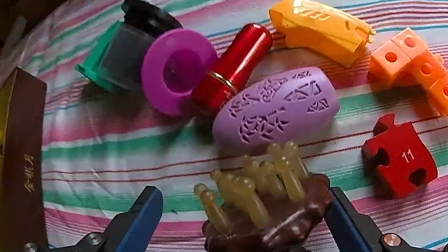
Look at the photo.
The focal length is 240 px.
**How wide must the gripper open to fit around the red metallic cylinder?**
Approx. 2cm.

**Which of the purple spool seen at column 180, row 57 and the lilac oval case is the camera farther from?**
The purple spool.

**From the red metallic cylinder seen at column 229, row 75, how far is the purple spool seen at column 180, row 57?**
Approx. 4cm.

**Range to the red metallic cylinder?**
Approx. 15cm.

